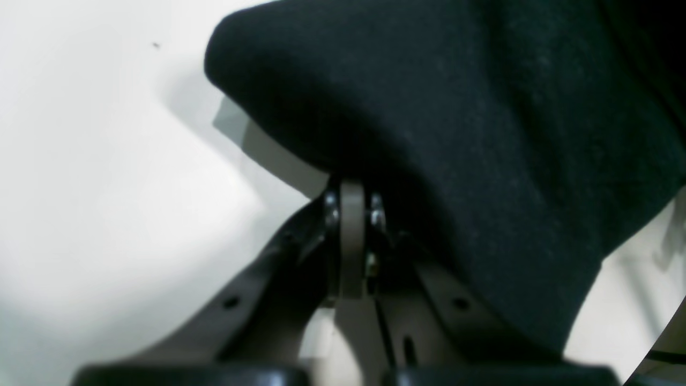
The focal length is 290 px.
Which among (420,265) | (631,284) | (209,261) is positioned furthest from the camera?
(631,284)

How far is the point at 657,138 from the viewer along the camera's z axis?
0.147 meters

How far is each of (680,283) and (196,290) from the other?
0.240 m

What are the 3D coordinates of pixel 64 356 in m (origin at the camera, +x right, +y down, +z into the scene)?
(-0.096, 0.054, 0.096)

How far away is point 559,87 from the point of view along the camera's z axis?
0.139m

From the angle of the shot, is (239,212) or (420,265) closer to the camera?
(420,265)

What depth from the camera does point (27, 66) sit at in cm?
10.3

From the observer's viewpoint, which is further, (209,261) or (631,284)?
(631,284)

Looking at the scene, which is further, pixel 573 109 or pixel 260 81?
pixel 573 109

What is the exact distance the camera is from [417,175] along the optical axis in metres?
0.097

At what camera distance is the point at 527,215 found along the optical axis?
0.417 feet

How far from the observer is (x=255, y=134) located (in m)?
0.114

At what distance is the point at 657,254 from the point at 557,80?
0.357 ft

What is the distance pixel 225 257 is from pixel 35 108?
0.284 feet

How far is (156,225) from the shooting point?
0.105 metres

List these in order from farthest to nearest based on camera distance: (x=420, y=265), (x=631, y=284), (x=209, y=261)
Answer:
(x=631, y=284)
(x=209, y=261)
(x=420, y=265)

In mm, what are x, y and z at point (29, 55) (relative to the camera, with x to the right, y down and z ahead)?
(-117, -51, 103)

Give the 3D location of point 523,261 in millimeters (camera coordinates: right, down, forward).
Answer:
(74, 28, 123)

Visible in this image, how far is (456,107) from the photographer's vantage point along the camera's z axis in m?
0.118

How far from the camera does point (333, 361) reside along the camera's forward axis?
0.110 meters

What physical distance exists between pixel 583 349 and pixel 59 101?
245 millimetres

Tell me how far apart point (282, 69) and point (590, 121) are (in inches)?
5.91

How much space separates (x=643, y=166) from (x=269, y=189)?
0.183m
